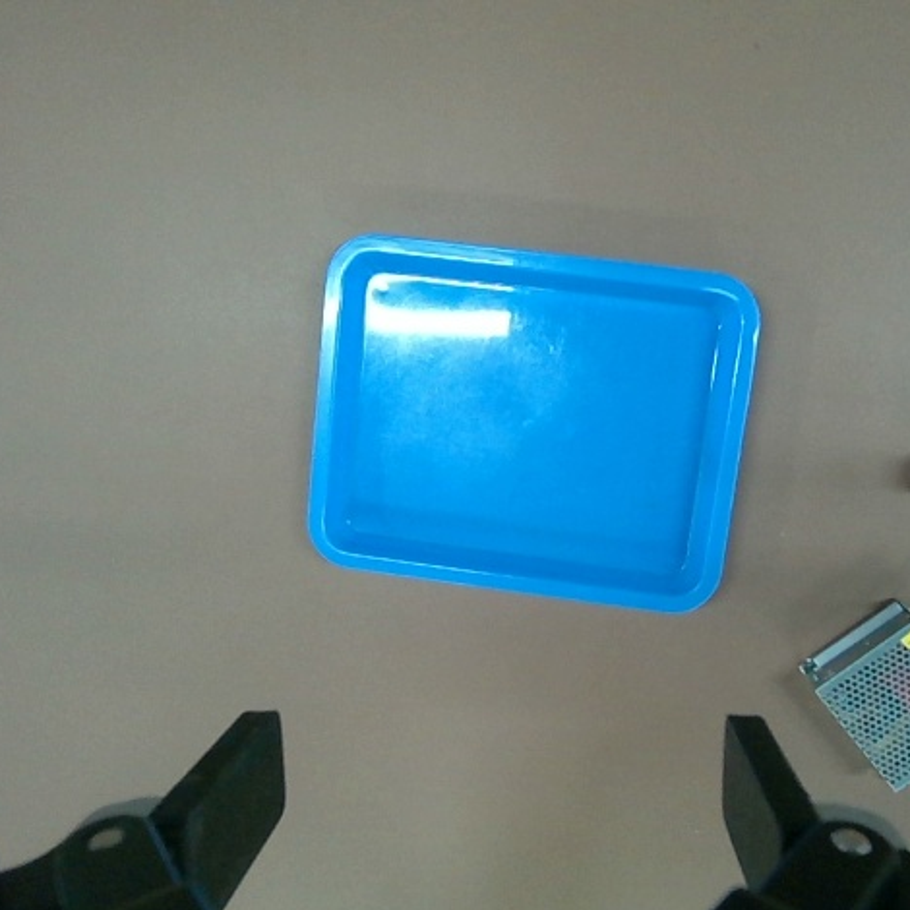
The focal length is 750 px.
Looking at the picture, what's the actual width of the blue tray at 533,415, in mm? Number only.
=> 332
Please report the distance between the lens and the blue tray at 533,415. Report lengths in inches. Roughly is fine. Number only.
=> 24
